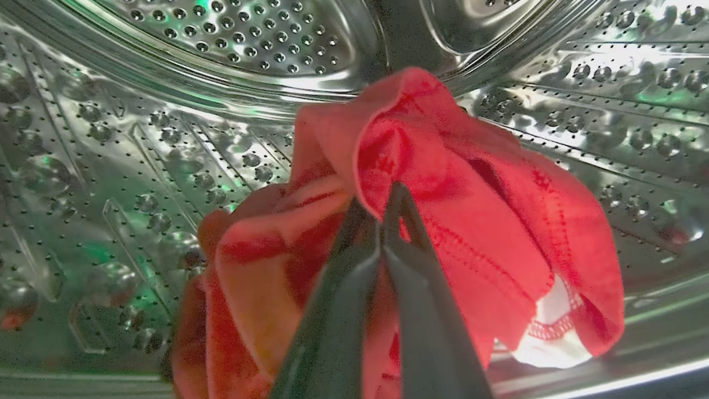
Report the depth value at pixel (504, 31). Maybe 336 millimetres.
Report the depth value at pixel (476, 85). Maybe 354 millimetres.
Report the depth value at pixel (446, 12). Maybe 319 millimetres.
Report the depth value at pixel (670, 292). Maybe 153 millimetres.
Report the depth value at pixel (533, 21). Maybe 322 millimetres.
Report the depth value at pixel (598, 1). Maybe 283 millimetres.
